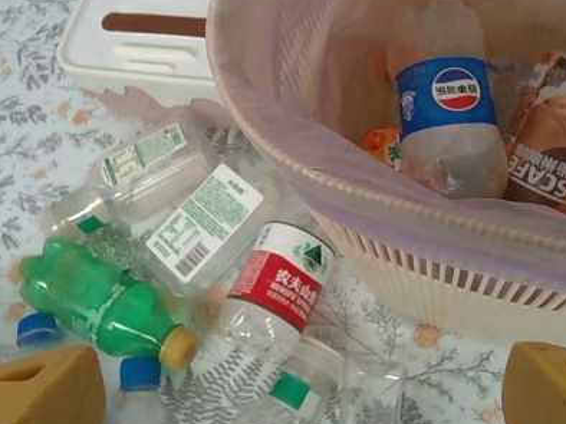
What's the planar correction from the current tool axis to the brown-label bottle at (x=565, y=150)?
139 millimeters right, 52 millimeters down.
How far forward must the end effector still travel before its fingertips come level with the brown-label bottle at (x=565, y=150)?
Approximately 201 millimeters.
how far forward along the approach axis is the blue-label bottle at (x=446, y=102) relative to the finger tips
Approximately 225 millimeters.
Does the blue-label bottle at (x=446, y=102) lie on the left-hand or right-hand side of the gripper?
Right.
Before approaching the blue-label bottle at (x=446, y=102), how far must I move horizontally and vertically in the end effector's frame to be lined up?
79 millimeters right, 34 millimeters down.
